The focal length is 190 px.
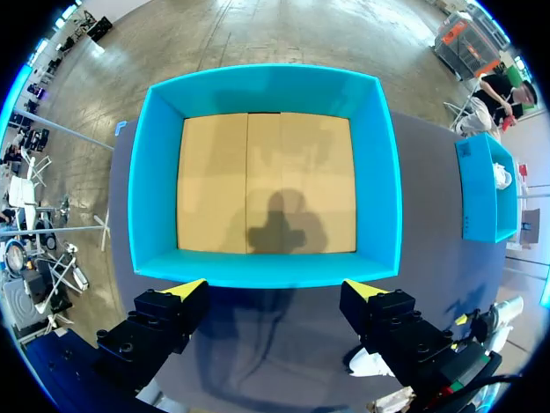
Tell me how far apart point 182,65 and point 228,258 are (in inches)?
67.46

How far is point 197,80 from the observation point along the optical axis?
0.228 metres

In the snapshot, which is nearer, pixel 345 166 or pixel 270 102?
pixel 270 102

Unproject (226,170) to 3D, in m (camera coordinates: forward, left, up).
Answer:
(0.341, 0.092, 0.069)

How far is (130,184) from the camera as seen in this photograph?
20.5cm

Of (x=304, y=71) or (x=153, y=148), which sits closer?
(x=304, y=71)

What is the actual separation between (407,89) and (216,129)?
1864 mm

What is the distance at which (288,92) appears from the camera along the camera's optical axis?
0.278 metres

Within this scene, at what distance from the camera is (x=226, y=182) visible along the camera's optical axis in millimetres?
341

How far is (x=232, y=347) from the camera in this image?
1.094 feet

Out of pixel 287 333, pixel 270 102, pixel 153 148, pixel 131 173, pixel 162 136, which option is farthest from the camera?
pixel 287 333

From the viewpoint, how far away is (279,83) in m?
0.252

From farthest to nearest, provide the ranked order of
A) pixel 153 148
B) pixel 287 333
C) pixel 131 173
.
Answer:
pixel 287 333, pixel 153 148, pixel 131 173

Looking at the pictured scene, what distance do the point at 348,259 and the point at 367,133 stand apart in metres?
0.216

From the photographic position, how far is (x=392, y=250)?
0.694 feet

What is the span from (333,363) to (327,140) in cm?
53.1

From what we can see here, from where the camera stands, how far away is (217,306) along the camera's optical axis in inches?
13.26

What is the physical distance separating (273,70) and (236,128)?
150mm

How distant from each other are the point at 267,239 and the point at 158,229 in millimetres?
199

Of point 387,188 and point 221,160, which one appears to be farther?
point 221,160

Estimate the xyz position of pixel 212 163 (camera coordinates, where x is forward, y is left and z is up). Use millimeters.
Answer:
(341, 121, 84)

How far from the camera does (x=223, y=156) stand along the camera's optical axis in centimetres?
34.2

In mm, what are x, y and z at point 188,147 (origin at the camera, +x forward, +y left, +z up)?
(342, 178, 123)
